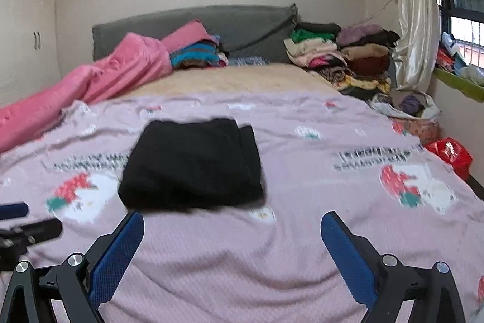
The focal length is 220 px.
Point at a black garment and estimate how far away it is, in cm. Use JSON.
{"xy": [191, 165], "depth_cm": 29.3}
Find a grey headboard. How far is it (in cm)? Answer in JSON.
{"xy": [249, 31], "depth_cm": 186.8}
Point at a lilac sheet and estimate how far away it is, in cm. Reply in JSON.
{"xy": [221, 290], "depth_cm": 17.5}
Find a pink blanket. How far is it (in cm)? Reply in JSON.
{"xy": [139, 60], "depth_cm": 120.7}
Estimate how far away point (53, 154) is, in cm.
41.0
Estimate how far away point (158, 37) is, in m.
1.87
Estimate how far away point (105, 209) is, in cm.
27.4
